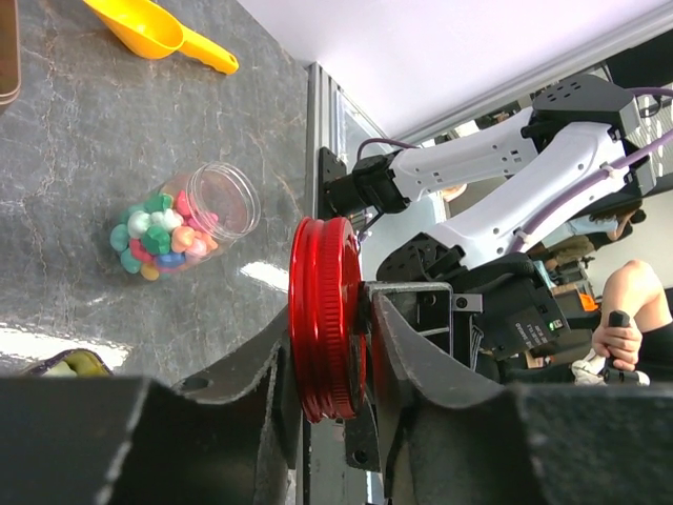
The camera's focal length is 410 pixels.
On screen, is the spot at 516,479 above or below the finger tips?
In the picture, the spot at 516,479 is below the finger tips.
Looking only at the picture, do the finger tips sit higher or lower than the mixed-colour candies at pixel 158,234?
The finger tips are lower in the picture.
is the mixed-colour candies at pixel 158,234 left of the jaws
yep
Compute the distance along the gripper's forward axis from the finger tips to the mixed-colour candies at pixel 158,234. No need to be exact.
14cm in the pointing direction.
